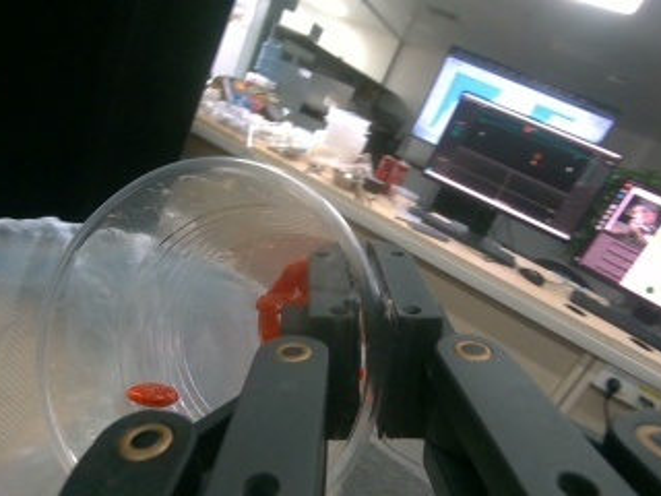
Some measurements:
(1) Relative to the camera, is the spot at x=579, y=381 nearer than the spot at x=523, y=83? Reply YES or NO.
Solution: YES
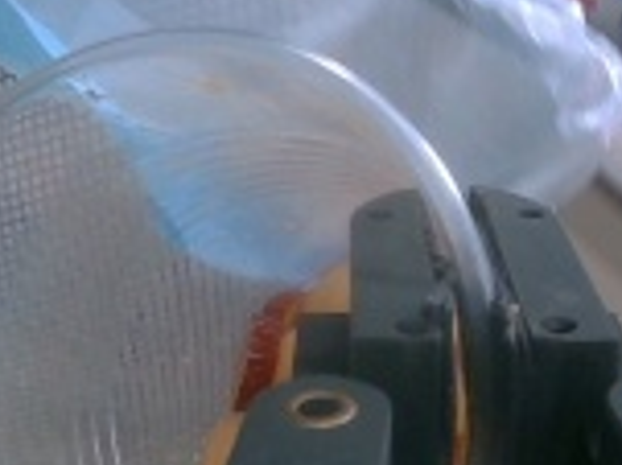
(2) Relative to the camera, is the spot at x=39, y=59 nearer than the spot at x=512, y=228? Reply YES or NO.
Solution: NO
